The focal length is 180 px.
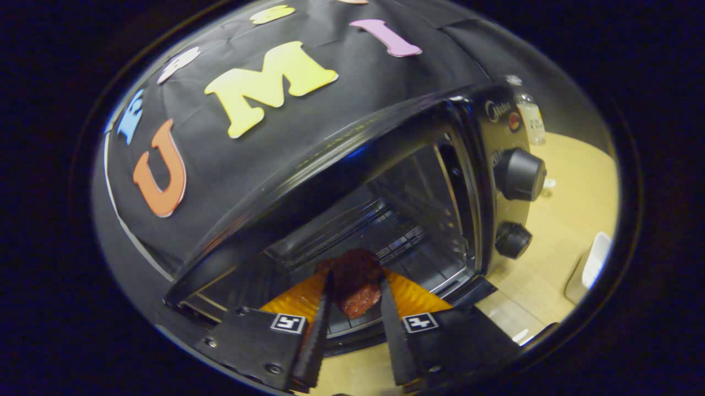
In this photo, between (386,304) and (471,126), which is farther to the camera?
(386,304)

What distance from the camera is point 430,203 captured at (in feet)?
0.45

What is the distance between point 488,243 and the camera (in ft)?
0.33

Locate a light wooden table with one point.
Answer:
[572, 219]

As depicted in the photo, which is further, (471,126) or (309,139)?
(309,139)

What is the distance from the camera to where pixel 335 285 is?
0.395 feet

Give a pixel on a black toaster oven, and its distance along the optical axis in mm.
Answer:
[386, 137], 59 mm

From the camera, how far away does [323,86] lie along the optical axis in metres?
0.40

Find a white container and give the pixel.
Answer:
(592, 267)

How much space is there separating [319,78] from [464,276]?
1.969 ft

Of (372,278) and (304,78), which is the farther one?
(304,78)

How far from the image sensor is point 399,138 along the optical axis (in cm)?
6.1

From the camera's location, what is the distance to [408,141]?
6.2 cm

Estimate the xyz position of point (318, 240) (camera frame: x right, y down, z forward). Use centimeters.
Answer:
(-6.7, 7.8, 29.1)

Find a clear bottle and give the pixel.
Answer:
(530,115)

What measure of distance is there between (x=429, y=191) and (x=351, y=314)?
0.12m

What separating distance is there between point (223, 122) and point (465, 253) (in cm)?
62.0

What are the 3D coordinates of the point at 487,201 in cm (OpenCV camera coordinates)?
(7.4, 0.1, 8.1)

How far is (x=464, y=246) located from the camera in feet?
0.41

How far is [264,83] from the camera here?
35.1 centimetres

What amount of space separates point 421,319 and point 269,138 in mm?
509
